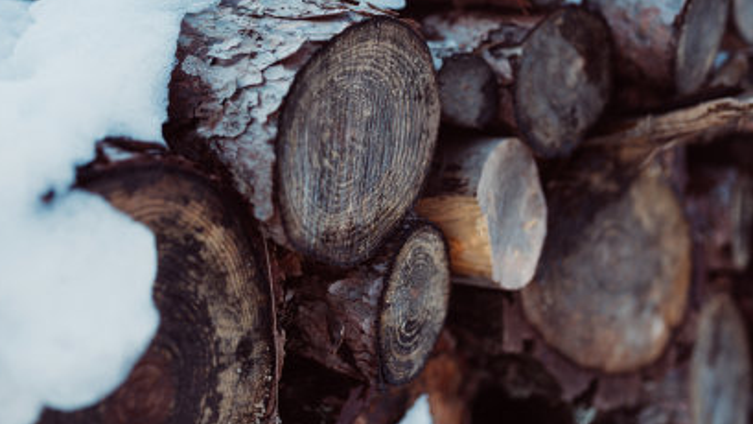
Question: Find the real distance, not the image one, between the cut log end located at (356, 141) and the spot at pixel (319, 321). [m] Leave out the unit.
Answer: 0.167

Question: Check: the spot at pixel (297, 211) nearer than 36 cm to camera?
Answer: No

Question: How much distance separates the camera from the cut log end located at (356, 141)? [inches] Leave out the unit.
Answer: 22.3

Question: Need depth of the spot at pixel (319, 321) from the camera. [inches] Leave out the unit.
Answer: 24.1

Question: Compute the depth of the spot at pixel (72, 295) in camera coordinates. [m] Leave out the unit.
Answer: 0.452

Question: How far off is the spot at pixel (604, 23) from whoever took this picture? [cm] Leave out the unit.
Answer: 85.2

